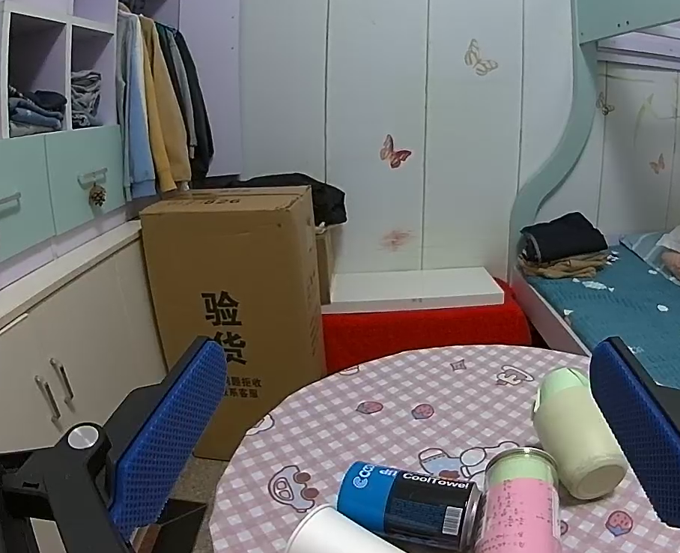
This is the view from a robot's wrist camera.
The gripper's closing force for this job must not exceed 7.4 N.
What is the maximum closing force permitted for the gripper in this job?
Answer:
7.4 N
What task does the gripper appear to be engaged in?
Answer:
The open gripper appears to be approaching the containers on the table, possibly to pick one up.
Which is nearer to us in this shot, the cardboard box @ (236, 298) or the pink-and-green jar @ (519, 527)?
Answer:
pink-and-green jar
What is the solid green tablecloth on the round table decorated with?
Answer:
The tablecloth is not solid green; it is a pink and white checked cloth decorated with cartoon figures and strawberries.
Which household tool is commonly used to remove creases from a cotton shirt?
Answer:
A clothes iron
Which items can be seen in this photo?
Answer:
The photo shows several cylindrical containers on a covered round table, a large carton, hanging clothes, cabinets and a bed.
